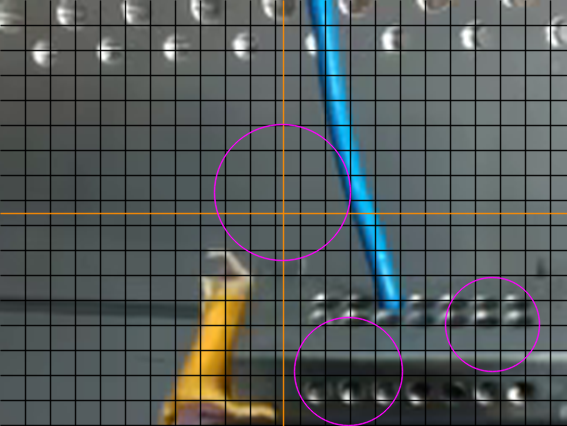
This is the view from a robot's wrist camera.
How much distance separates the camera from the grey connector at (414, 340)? It's about 0.111 m away.
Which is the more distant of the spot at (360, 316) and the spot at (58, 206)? The spot at (58, 206) is further.
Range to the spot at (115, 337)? The depth is 0.292 m.
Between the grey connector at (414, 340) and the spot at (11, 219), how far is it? My estimate is 0.210 m.
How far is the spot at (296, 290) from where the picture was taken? Somewhere near 0.124 m.
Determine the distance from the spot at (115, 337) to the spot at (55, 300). Roughly 0.022 m.
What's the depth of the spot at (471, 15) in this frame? Approximately 0.234 m.
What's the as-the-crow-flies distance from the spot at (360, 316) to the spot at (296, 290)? It's about 0.010 m.
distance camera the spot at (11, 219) Depth: 0.300 m.
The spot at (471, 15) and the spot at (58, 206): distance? About 0.129 m apart.
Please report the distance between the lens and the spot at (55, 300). Close to 0.299 m.
